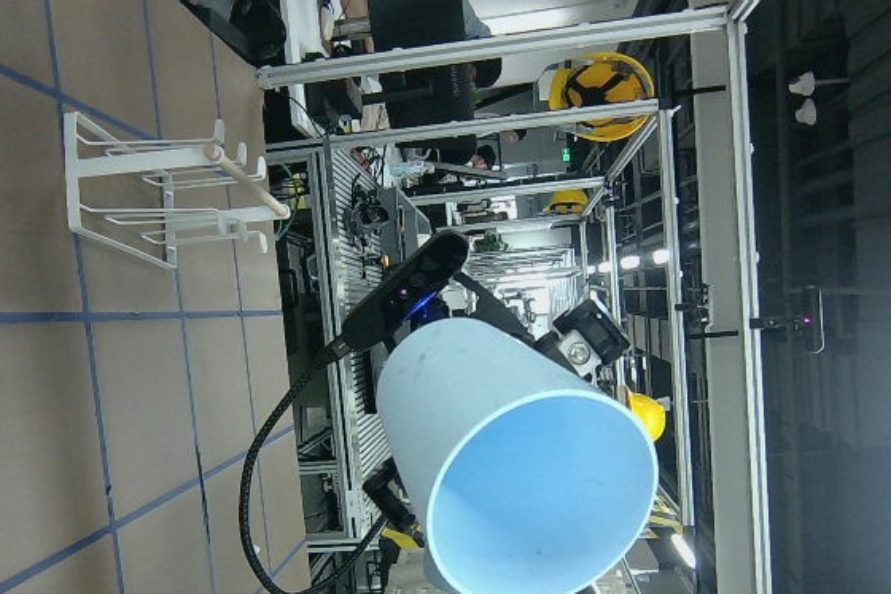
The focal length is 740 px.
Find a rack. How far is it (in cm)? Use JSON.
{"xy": [140, 158], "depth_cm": 80.4}
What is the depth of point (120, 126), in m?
0.918
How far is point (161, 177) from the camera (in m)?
1.017
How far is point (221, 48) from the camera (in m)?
1.277
